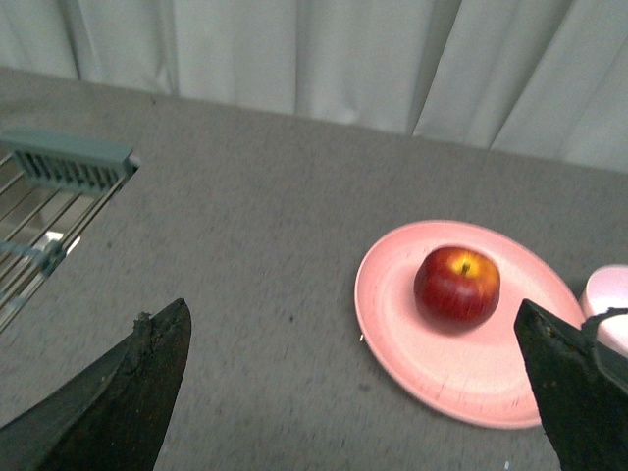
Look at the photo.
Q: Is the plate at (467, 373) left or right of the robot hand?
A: right
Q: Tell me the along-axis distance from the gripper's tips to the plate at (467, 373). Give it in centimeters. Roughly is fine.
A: 17 centimeters
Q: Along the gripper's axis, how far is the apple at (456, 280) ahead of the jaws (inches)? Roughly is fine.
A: 8 inches
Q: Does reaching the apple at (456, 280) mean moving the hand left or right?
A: right
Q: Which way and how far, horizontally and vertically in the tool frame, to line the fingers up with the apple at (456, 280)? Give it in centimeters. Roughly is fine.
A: 11 centimeters right, then 13 centimeters down
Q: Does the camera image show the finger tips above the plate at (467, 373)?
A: yes
